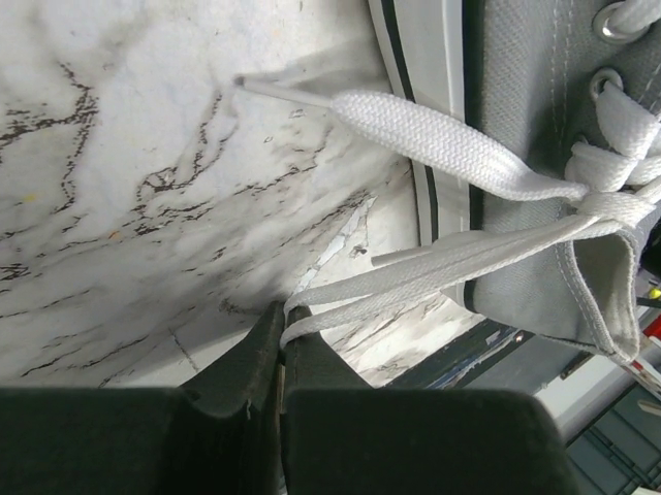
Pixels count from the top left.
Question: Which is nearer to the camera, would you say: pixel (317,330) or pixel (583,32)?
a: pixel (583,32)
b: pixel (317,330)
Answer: a

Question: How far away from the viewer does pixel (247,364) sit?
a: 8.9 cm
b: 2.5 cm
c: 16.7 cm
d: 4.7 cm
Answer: a

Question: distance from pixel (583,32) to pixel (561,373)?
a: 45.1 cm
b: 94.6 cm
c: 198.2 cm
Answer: b

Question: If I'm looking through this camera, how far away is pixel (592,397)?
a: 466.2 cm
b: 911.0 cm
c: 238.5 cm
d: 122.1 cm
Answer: c

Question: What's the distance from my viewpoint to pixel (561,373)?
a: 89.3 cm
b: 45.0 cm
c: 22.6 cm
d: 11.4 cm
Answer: a

